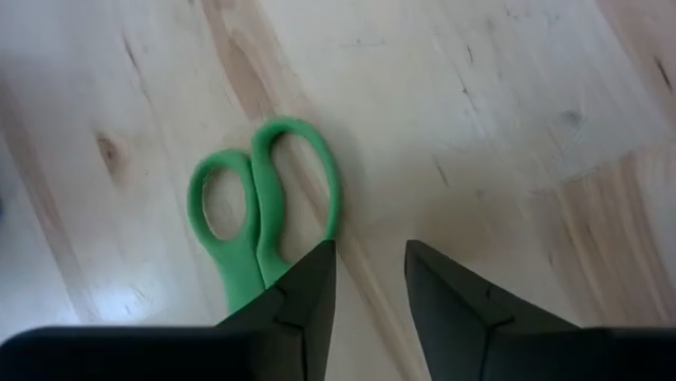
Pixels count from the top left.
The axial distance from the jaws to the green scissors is 1.0 centimeters.
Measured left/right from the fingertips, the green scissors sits 4.2 centimeters left.
